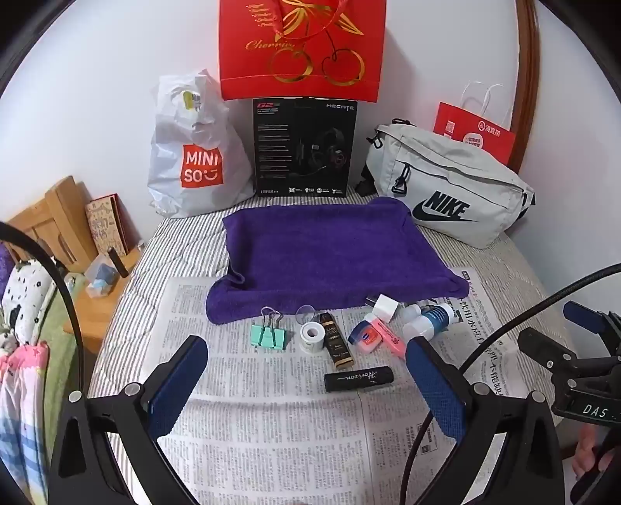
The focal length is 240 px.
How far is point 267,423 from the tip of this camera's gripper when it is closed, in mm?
154

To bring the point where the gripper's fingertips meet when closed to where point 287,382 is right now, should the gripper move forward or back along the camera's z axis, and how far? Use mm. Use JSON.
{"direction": "forward", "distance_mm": 117}

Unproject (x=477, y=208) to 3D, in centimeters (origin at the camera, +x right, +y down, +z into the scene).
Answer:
(34.8, -12.5, 38.3)

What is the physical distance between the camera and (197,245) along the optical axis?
16.15 inches

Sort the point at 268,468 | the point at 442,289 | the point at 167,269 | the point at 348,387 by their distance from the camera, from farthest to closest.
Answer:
the point at 167,269 → the point at 442,289 → the point at 348,387 → the point at 268,468

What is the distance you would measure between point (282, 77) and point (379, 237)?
1.185 feet

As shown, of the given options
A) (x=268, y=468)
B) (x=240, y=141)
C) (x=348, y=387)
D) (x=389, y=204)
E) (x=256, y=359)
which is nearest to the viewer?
(x=268, y=468)

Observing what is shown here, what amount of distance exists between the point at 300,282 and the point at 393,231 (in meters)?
0.225

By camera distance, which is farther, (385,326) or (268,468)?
(385,326)

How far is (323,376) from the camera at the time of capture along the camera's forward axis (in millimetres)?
256

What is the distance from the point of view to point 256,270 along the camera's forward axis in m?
0.364

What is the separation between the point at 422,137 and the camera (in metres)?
0.390

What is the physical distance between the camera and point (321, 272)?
366 mm

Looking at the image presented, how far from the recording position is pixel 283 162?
473mm

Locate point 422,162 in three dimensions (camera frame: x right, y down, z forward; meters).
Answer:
(0.233, -0.216, 0.408)

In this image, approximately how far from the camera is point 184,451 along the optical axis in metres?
0.175

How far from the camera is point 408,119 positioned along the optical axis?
0.481 meters

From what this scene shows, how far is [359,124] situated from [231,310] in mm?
502

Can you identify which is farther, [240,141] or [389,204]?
[389,204]

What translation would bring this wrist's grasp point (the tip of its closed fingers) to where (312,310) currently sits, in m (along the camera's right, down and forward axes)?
(0.007, 0.018, 0.179)

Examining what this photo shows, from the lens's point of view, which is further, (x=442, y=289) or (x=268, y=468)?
(x=442, y=289)

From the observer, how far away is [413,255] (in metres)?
0.401

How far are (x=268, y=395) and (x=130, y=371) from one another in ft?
0.639

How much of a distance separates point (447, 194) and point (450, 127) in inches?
7.68

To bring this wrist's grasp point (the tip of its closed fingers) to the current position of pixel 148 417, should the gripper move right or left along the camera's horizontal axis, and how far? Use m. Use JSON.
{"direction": "left", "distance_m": 0.050}

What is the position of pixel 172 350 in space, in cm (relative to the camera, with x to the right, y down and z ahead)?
(-17.4, 10.5, 26.2)

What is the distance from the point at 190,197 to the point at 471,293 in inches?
22.00
